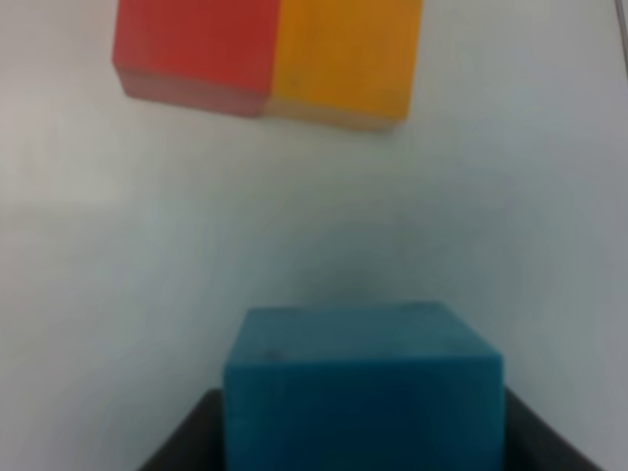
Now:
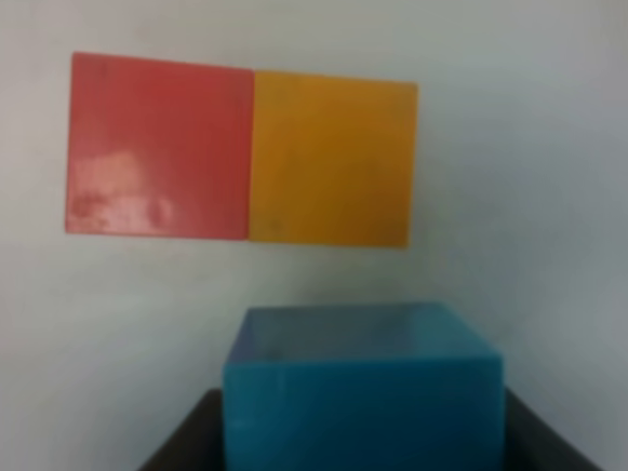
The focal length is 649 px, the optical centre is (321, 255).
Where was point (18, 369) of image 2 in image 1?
[32, 214]
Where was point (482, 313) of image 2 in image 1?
[452, 211]
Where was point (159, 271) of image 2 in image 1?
[169, 140]
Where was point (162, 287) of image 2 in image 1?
[170, 155]
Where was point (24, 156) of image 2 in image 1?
[55, 18]
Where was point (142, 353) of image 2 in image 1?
[147, 213]
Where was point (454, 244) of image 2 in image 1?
[432, 146]
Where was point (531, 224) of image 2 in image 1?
[499, 136]
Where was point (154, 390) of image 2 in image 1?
[155, 248]
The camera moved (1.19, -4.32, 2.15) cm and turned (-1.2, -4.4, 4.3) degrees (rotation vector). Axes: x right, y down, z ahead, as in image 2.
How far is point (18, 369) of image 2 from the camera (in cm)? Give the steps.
In image 1: (32, 214)
Lens distortion: small
Without the rotation = (32, 214) rotated by (1.2, 4.4, -4.3) degrees = (87, 221)
Parallax in y = 221 − 369 = -148 px
Pixels from centre = 221 − 255 = -34 px
Depth = (focal length × move down − pixels from centre × move ahead) ÷ parallax = (649 × (-4.32) − (-34) × 2.15) ÷ (-148) = (-2803.68 − (-73.1)) ÷ (-148) = -2730.58 ÷ (-148) = 18.4 cm
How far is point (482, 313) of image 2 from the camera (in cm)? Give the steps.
In image 1: (452, 211)
Lens distortion: small
Without the rotation = (452, 211) rotated by (1.2, 4.4, -4.3) degrees = (501, 185)
Parallax in y = 185 − 313 = -128 px
Pixels from centre = 185 − 255 = -70 px
Depth = (focal length × move down − pixels from centre × move ahead) ÷ parallax = (649 × (-4.32) − (-70) × 2.15) ÷ (-128) = (-2803.68 − (-150.5)) ÷ (-128) = -2653.18 ÷ (-128) = 20.7 cm
